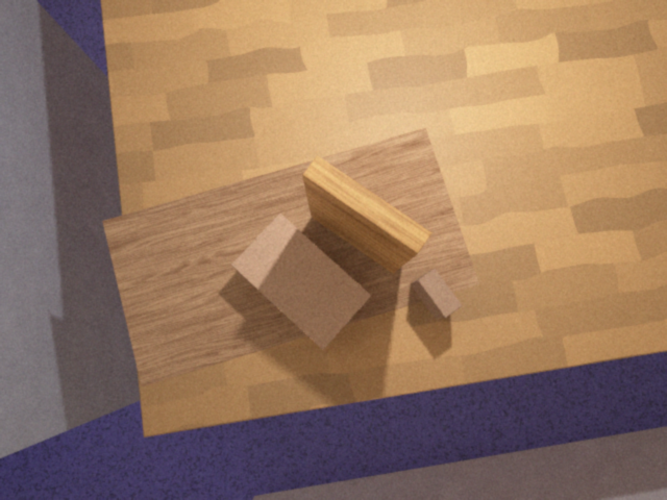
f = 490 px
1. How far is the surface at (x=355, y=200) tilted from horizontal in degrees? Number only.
0
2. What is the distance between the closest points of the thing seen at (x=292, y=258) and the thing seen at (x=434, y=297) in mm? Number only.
63
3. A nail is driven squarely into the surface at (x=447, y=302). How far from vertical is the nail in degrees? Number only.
0
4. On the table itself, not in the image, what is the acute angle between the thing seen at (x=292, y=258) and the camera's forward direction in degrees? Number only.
48
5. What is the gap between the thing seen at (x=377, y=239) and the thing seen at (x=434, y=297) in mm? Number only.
29
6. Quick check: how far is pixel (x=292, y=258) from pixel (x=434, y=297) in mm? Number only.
196
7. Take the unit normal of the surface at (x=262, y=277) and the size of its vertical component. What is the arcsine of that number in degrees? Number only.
90
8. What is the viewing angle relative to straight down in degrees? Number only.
8
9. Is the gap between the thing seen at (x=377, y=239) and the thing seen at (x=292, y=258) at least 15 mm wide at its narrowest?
yes
